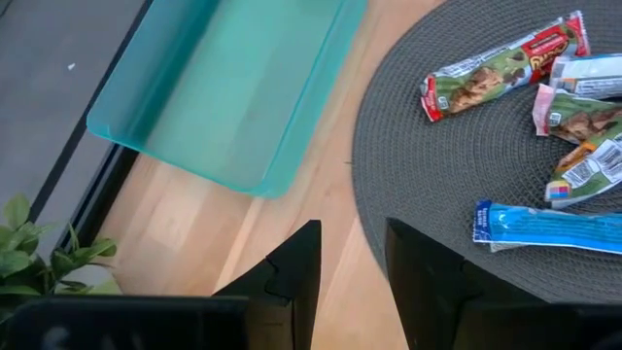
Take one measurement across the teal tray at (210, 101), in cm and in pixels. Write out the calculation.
True size ≈ 19.7 cm
Edge pixels: (137, 28), (323, 106)
Apparent size = √((323 - 137)² + (106 - 28)²) = 202 px
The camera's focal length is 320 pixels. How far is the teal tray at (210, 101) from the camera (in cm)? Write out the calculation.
Distance from the camera = focal length × true size / apparent size = 320 × 19.7 / 202 = 31.2 cm
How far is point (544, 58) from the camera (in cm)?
24.9
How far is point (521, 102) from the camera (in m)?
0.26
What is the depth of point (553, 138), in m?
0.25
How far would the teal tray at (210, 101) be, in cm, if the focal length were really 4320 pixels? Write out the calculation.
Distance from the camera = focal length × true size / apparent size = 4320 × 19.7 / 202 = 421.3 cm
